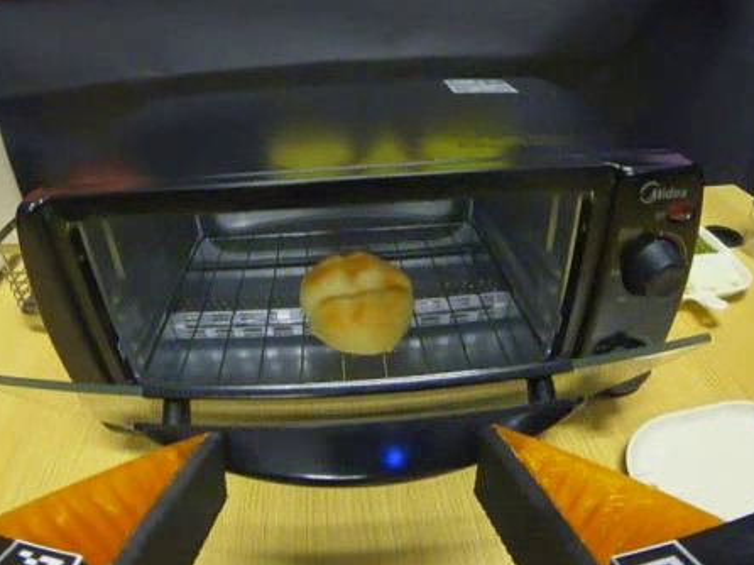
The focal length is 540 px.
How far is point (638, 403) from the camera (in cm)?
29.5
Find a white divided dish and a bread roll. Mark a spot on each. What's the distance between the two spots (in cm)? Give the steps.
White divided dish: at (724, 452), depth ≈ 24.0 cm
Bread roll: at (355, 288), depth ≈ 28.2 cm
Offset in the image plane ≈ 25.1 cm
Depth offset = 28.2 − 24.0 = 4.2 cm
Total distance = √(offset in the image plane² + depth offset²) = √(25.1² + 4.2²) = 25.4 cm
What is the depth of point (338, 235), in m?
0.43
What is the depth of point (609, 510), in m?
0.09
